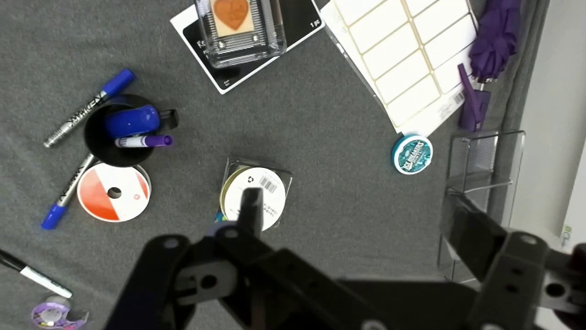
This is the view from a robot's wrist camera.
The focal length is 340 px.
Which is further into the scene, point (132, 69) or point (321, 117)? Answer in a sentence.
Point (321, 117), it's more distant.

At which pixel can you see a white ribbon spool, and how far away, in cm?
(272, 197), 51.6 cm

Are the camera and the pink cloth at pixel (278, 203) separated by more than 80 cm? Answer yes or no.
I don't see a pink cloth.

